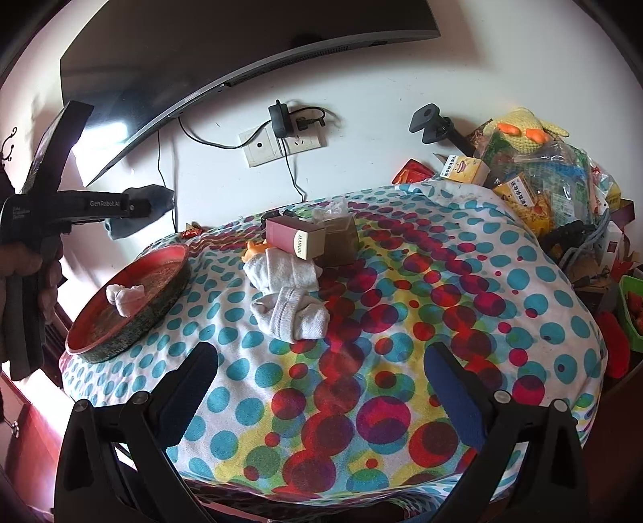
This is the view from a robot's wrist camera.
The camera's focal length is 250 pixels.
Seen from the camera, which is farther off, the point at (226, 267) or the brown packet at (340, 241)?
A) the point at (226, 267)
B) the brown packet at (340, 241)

A)

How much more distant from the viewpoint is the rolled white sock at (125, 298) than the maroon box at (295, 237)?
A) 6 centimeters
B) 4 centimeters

A)

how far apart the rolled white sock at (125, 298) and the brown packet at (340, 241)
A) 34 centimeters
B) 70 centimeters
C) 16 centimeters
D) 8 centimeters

A)

